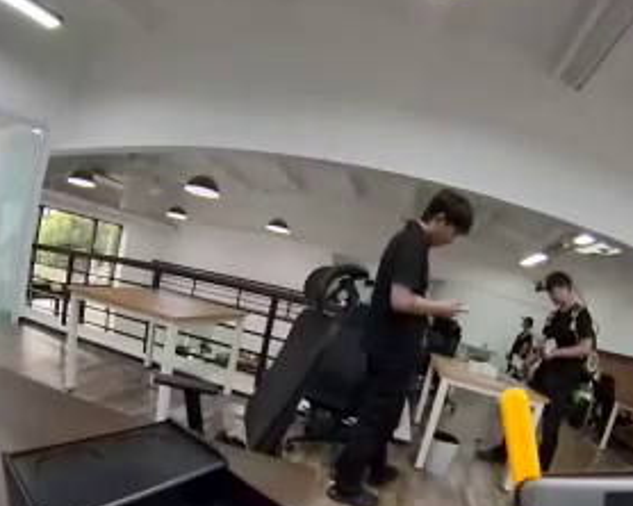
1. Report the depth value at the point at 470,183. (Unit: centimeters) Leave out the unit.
266.5
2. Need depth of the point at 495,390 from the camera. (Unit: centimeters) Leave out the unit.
195.6
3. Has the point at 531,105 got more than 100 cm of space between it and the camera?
Yes.
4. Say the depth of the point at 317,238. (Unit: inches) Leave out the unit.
188.8
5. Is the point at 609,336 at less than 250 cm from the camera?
No.
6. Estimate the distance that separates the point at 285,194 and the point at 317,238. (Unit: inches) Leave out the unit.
30.3
